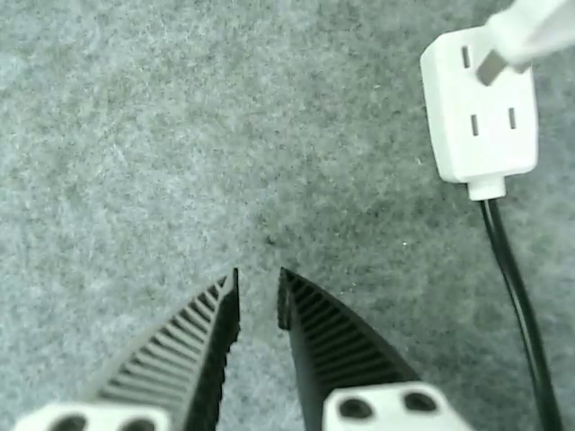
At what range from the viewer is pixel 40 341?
0.532 ft

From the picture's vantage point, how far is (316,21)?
0.537 ft

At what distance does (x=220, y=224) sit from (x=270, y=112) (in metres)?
0.048

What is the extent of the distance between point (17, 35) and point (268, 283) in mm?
155

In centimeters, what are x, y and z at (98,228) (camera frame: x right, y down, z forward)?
(-7.5, 0.5, 16.4)

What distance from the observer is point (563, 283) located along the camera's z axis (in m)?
0.143

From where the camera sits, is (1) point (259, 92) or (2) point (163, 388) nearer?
(2) point (163, 388)

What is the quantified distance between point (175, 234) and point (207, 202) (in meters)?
0.018

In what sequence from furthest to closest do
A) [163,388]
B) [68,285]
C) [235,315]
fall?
[68,285] > [235,315] > [163,388]

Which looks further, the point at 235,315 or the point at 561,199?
the point at 561,199

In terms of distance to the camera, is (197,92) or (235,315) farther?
(197,92)

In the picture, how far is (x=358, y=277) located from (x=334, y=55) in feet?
0.287

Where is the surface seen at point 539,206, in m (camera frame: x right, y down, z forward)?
(0.092, -0.003, 0.147)

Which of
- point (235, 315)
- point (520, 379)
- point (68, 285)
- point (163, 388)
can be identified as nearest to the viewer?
point (163, 388)

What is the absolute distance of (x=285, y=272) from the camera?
0.406ft

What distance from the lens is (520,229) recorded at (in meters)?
0.147

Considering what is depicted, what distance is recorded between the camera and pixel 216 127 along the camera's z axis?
6.41 inches

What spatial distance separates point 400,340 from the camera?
0.147 m

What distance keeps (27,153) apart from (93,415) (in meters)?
0.138

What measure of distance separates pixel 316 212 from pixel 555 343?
0.095 metres

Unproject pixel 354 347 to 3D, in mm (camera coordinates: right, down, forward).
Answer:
(16, 30, 93)

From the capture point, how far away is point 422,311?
14.7 centimetres

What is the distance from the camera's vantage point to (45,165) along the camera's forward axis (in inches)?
6.66
